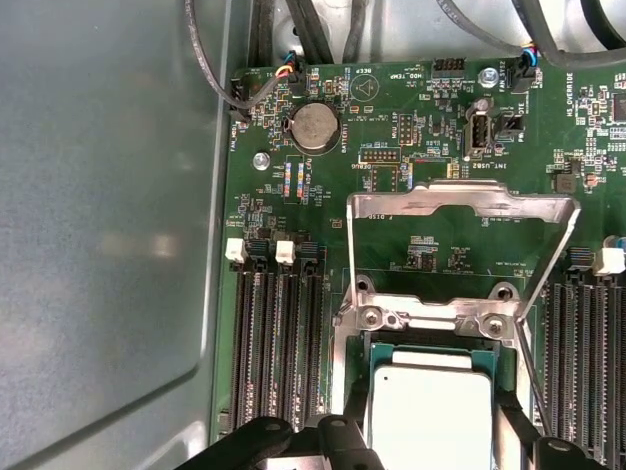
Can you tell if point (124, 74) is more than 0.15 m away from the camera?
No.
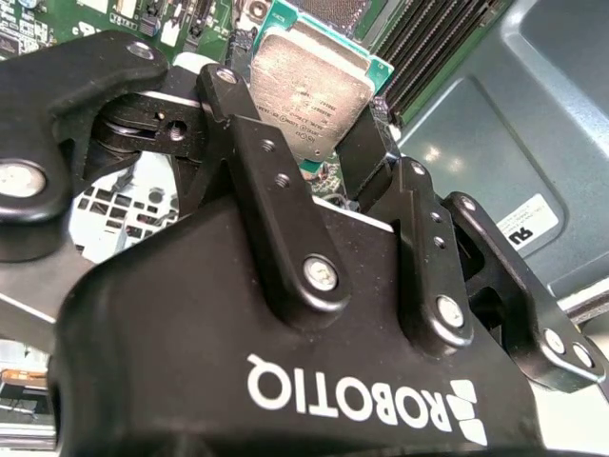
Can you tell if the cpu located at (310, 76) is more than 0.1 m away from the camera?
Yes.
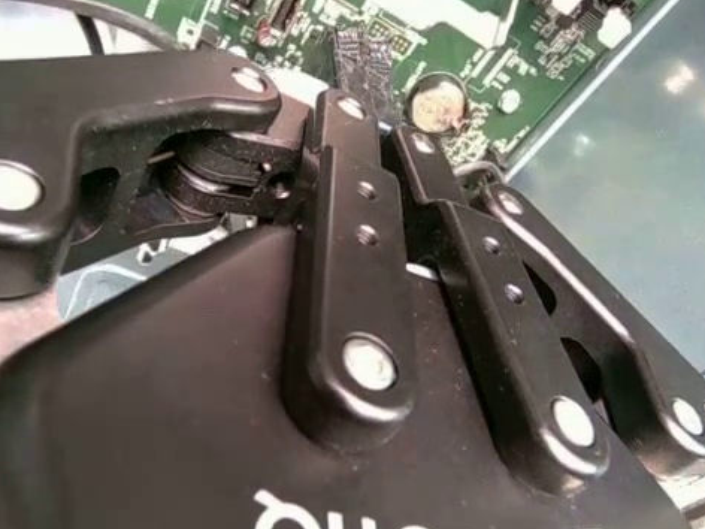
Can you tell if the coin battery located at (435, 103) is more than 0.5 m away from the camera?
No.
